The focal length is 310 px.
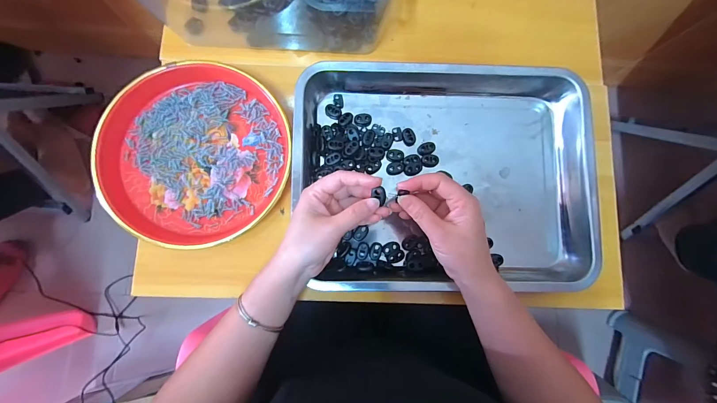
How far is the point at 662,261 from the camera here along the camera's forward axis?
2.875 ft

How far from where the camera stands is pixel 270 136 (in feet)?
1.261

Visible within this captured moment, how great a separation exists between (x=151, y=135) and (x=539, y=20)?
54.5cm

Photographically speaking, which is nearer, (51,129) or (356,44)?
(356,44)

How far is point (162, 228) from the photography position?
1.193ft

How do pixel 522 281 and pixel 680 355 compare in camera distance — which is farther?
pixel 680 355

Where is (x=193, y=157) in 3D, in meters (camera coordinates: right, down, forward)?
(-0.204, -0.055, 0.378)

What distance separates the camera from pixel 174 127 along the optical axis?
38.1 centimetres

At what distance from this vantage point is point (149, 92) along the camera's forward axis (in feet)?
1.248

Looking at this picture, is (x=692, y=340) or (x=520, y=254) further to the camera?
(x=692, y=340)

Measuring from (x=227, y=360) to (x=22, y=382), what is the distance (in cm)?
130.2

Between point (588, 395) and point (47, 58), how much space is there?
152.6cm

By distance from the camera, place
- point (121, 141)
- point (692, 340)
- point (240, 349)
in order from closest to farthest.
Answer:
point (240, 349), point (121, 141), point (692, 340)

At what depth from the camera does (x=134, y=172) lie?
14.78 inches

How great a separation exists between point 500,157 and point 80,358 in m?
1.138

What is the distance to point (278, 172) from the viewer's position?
1.238ft

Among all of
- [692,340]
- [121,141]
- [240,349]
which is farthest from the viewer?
[692,340]

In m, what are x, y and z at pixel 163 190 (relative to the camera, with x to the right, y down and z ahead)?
(-0.238, -0.014, 0.371)

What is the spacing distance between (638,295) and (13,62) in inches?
80.66

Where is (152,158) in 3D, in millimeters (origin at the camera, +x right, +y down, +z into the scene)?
(-253, -52, 375)

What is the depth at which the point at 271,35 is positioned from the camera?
0.408 meters

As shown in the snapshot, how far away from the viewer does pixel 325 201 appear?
0.311 metres

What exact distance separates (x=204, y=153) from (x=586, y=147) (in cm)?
46.8
